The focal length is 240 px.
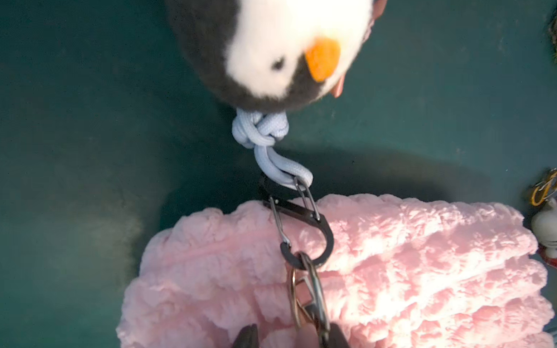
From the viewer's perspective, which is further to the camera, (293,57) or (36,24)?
(36,24)

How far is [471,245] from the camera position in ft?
0.43

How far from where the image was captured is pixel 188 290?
96mm

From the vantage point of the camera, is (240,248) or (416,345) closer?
(240,248)

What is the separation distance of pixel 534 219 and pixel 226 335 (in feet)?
1.25

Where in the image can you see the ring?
[318, 286]

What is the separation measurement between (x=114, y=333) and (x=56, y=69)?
12.7 centimetres

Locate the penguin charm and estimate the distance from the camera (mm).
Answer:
(269,30), 66 mm

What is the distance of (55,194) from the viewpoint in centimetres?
10.8

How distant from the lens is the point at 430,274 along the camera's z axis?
0.12 metres

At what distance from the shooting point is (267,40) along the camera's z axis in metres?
0.07

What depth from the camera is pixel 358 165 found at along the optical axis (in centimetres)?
15.8

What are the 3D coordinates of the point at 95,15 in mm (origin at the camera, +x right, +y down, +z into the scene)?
(-67, -55, 96)

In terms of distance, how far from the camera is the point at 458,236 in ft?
0.44

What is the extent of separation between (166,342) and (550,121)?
35.2 cm

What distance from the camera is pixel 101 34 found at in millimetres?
98

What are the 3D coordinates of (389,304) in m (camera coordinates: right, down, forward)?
(0.055, 0.061, 0.112)

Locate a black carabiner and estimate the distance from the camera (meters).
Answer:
[298,212], 0.112 meters

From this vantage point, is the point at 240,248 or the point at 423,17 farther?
the point at 423,17

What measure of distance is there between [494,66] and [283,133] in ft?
0.59
